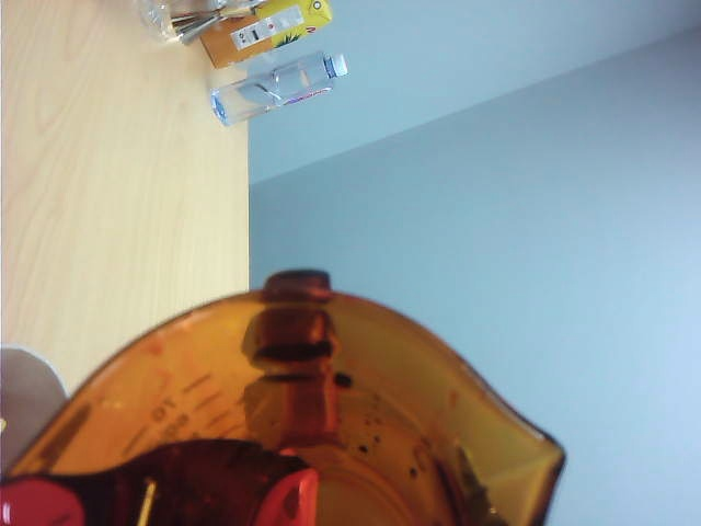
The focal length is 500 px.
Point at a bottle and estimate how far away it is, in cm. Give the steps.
Location: (308, 77)
Endpoints: (213, 111), (345, 63)
Apparent span = √((345 - 213)² + (111 - 63)²) = 140 px
True span ≈ 23.4 cm
Distance from the camera = focal length · true span / apparent span = 500 · 23.4 / 140 = 83.6 cm
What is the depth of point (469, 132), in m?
2.389
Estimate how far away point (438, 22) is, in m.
2.096
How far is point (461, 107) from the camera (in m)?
2.457
